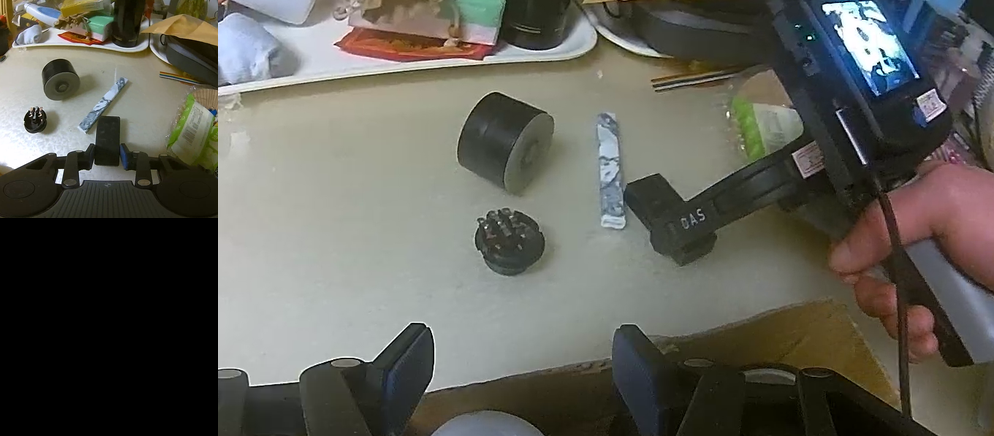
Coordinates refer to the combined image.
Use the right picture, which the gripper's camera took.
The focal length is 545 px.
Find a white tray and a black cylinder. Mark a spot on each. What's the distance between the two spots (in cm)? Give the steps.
White tray: at (354, 71), depth ≈ 41.2 cm
Black cylinder: at (504, 151), depth ≈ 32.9 cm
Gap across the image ≈ 14.6 cm
Depth gap = 41.2 - 32.9 = 8.3 cm
Distance = √(gap across the image² + depth gap²) = √(14.6² + 8.3²) = 16.8 cm
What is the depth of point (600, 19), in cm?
52.1
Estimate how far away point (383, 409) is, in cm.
9.8
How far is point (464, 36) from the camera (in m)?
0.452
